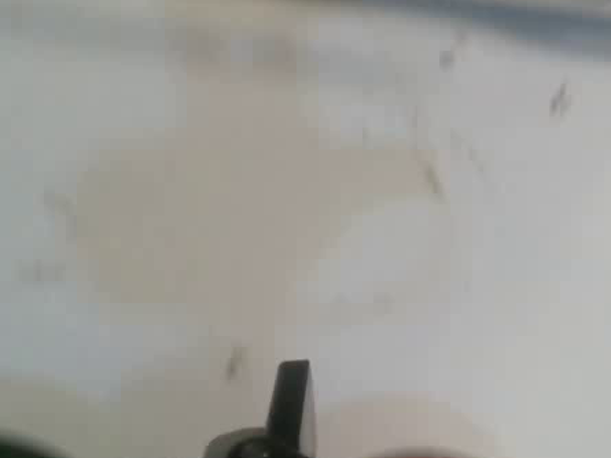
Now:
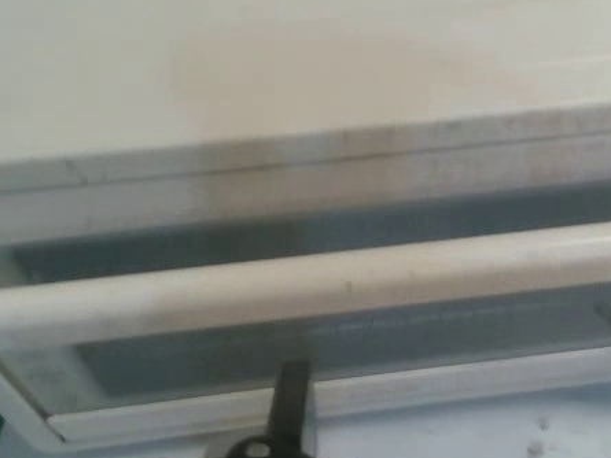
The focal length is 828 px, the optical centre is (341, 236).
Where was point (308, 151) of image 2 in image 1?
out of view
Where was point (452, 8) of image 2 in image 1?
out of view
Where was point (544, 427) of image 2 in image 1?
[461, 39]
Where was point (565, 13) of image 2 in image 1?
out of view
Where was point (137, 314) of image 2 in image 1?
out of view
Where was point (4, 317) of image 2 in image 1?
out of view
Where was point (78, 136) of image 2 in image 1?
out of view
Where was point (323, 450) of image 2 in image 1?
[237, 8]
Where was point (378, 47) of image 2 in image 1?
out of view
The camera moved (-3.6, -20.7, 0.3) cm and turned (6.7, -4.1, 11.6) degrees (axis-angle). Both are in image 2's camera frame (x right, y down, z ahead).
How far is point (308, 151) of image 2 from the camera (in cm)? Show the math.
Same point in image 1: out of view, so can't triangulate
Depth by eye ~ 30.1 cm
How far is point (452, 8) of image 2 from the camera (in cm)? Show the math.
Same point in image 1: out of view, so can't triangulate
Depth by eye ~ 32.4 cm
